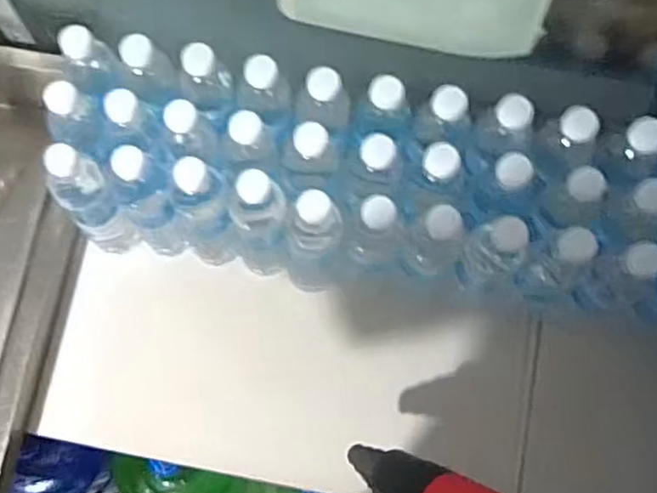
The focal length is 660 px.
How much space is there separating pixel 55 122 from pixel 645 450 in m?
0.800

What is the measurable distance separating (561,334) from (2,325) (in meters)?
0.732

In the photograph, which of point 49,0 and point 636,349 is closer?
point 49,0

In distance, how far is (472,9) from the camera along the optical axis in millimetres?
623

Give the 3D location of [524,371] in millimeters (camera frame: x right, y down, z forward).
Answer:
(229, 148, 777)

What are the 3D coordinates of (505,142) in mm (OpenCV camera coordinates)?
(179, -103, 707)

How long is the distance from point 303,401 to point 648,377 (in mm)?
439

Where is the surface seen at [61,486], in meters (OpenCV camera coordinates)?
(-0.489, 0.439, 1.136)

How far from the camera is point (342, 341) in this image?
2.534 feet

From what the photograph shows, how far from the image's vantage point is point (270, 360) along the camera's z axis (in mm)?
777

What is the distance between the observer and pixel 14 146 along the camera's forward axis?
0.826m

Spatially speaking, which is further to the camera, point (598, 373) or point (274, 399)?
point (598, 373)

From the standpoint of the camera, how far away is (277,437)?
75.1cm

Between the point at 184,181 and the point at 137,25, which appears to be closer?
the point at 184,181

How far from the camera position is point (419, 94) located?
72.3 centimetres

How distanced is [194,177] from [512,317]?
0.395 m

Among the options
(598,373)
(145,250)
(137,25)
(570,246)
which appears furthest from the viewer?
(598,373)

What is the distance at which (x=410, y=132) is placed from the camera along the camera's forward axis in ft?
2.356

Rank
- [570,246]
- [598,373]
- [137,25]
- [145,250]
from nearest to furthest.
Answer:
[570,246] → [137,25] → [145,250] → [598,373]

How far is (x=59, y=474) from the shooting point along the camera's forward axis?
1.128 meters

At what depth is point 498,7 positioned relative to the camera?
61.2 cm

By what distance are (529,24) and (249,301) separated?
416 millimetres

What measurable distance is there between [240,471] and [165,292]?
0.237 m
